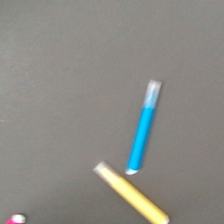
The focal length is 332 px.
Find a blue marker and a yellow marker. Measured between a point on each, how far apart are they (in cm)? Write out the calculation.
Blue marker: pixel (142, 129), depth ≈ 44.9 cm
Yellow marker: pixel (132, 194), depth ≈ 47.4 cm
Difference in the image plane ≈ 9.4 cm
Depth difference = 47.4 - 44.9 = 2.5 cm
Total distance = sqrt(difference in the image plane^2 + depth difference^2) = sqrt(9.4^2 + 2.5^2) = 9.7 cm
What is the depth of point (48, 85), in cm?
44.8
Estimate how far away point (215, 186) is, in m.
0.478
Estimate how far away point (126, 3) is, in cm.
41.9
